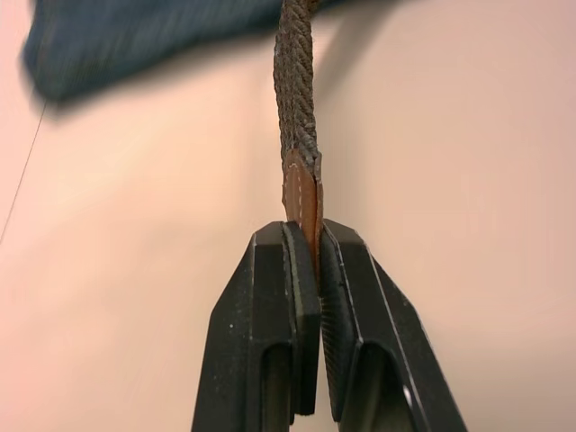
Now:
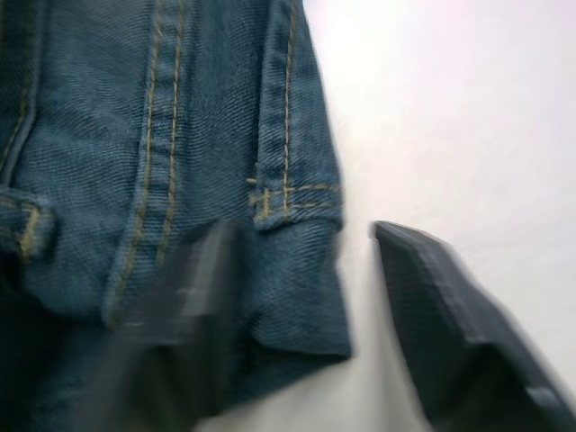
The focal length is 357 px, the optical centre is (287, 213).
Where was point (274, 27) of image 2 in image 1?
out of view
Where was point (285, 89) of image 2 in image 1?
out of view
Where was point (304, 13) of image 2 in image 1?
out of view
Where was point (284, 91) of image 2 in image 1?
out of view
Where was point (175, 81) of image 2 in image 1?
out of view
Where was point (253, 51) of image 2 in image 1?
out of view
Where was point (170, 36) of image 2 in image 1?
out of view
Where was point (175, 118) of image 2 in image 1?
out of view
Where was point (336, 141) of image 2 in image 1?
out of view
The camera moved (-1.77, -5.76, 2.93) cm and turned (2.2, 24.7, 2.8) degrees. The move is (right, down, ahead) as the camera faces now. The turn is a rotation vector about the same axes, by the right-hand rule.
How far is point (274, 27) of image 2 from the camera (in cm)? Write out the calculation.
Same point in image 1: out of view, so can't triangulate
Estimated depth ≈ 11.1 cm
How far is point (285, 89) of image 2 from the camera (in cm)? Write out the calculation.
Same point in image 1: out of view, so can't triangulate
Estimated depth ≈ 10.7 cm
